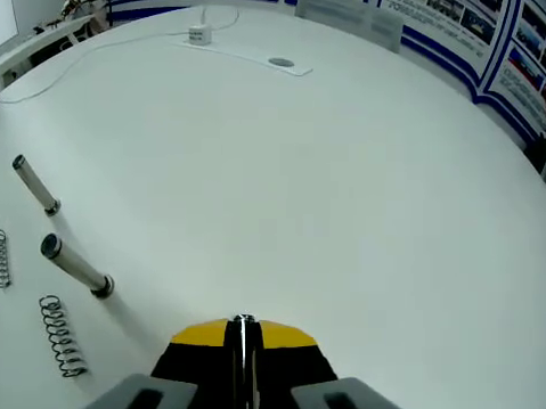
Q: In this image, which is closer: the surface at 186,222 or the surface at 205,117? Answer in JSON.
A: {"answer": "surface at 186,222"}
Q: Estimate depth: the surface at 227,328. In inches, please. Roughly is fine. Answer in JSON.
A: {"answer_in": 3}
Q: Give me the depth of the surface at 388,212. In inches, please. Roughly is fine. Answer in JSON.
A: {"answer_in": 7}
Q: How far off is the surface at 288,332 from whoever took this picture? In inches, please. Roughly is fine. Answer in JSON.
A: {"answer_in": 3}
